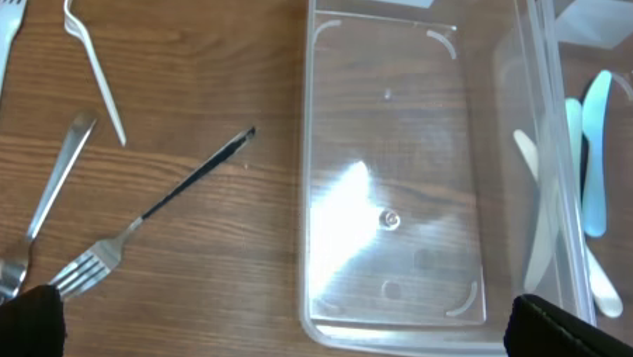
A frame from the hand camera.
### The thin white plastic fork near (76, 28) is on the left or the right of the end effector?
The thin white plastic fork near (76, 28)? left.

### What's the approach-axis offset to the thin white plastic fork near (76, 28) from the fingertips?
Roughly 34.5 centimetres ahead of the tips.

